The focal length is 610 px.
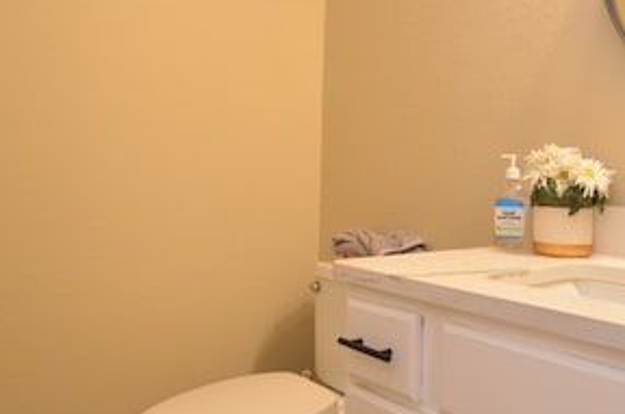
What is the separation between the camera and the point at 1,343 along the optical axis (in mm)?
1734

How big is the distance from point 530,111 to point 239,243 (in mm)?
1035

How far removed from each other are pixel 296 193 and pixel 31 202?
0.78 meters

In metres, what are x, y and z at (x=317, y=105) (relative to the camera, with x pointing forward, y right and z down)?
(2.16, 0.03, -0.37)

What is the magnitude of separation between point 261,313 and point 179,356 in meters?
0.28

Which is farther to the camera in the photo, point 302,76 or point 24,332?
point 302,76

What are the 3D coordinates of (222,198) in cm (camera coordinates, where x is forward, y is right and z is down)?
(200, -26, -4)

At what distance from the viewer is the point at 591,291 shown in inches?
43.4

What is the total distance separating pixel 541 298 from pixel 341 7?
1.49m

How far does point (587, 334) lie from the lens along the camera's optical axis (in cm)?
71

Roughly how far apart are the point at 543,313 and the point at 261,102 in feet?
4.71

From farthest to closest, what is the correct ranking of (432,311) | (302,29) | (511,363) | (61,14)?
(302,29), (61,14), (432,311), (511,363)

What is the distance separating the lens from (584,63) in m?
1.28

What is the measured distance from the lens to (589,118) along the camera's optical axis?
129 centimetres

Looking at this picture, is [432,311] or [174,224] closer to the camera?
[432,311]

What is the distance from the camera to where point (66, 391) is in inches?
71.9

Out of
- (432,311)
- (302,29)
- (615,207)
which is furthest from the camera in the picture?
(302,29)

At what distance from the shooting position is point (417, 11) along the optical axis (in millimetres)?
1739

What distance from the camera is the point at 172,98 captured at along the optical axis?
188 cm

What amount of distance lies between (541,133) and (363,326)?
665mm

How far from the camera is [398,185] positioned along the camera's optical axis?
1.83 meters

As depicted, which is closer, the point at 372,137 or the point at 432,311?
the point at 432,311

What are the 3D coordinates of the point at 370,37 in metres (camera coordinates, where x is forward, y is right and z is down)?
(1.93, 0.19, -0.55)
